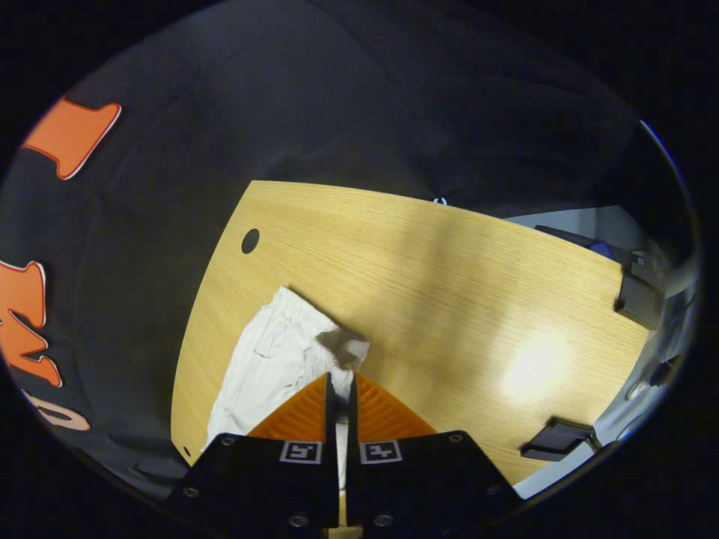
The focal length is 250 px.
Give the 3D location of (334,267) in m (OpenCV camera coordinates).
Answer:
(-0.033, -0.003, 0.311)

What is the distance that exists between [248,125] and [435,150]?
0.526 meters

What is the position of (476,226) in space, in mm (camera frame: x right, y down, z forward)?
(131, -54, 241)

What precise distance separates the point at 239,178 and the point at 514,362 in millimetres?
614

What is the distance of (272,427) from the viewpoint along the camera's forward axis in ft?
0.242

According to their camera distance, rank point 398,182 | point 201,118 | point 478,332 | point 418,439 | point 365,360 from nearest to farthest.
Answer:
point 418,439 < point 478,332 < point 365,360 < point 201,118 < point 398,182

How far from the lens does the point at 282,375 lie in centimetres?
28.0

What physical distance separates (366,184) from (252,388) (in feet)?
2.150

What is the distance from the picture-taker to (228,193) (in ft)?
1.508

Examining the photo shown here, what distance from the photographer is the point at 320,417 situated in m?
0.086

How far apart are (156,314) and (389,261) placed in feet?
1.773

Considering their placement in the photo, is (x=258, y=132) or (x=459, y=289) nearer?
(x=459, y=289)

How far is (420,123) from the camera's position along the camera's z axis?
20.73 inches

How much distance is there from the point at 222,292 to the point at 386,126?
60.7cm

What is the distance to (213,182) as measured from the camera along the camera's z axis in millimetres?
412

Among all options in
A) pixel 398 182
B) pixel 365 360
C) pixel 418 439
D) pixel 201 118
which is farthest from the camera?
pixel 398 182

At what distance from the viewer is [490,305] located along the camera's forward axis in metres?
0.211

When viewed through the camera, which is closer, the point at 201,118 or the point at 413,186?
the point at 201,118

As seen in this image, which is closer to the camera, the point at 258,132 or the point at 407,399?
the point at 407,399

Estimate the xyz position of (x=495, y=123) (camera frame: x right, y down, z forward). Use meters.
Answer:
(0.422, -0.494, 0.503)

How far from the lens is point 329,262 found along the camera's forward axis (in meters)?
0.318

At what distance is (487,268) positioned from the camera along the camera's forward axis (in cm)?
22.3

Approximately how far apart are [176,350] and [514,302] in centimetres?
72.7
